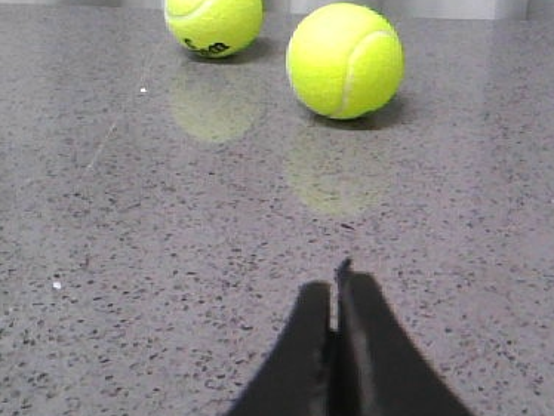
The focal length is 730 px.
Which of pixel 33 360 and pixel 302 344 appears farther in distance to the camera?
pixel 33 360

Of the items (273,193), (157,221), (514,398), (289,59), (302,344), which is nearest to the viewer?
(302,344)

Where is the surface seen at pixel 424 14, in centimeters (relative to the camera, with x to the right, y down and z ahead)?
(13.7, -18.0, 65.9)

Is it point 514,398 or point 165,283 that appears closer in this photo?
point 514,398

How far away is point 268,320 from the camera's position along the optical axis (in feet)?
0.872

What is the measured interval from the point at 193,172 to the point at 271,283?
0.101 metres

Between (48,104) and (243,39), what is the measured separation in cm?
14.5

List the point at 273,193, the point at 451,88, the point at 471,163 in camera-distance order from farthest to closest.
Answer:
the point at 451,88, the point at 471,163, the point at 273,193

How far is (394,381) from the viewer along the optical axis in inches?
3.30

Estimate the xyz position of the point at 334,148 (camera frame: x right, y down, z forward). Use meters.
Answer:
(0.031, -0.032, 0.393)

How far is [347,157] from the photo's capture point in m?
0.384

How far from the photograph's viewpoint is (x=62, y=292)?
0.279 metres

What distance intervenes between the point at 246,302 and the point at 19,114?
0.714 ft

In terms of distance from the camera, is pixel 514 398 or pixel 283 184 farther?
pixel 283 184

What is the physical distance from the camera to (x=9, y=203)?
0.335m

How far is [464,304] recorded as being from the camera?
276 millimetres

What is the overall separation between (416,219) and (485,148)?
95 mm

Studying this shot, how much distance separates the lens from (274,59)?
0.523 meters

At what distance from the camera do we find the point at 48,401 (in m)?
0.233

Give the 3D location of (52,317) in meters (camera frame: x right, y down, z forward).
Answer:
(-0.078, 0.038, 0.268)

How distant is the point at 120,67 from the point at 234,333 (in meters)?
0.290

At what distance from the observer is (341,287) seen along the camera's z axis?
112 millimetres

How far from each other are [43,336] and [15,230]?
0.239 ft
